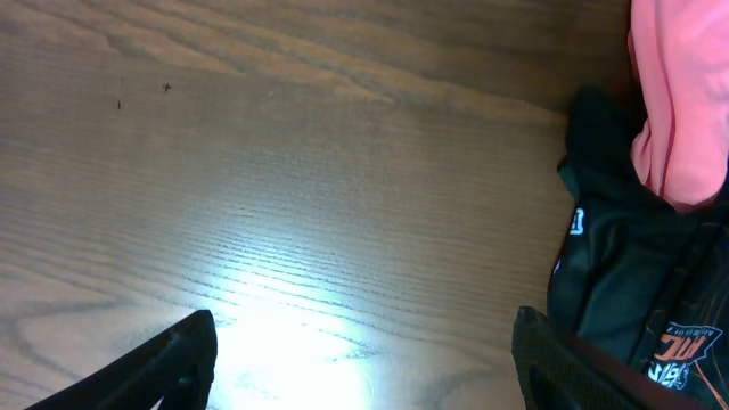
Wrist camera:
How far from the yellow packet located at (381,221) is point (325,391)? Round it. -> Yellow packet not visible.
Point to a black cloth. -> (622,285)
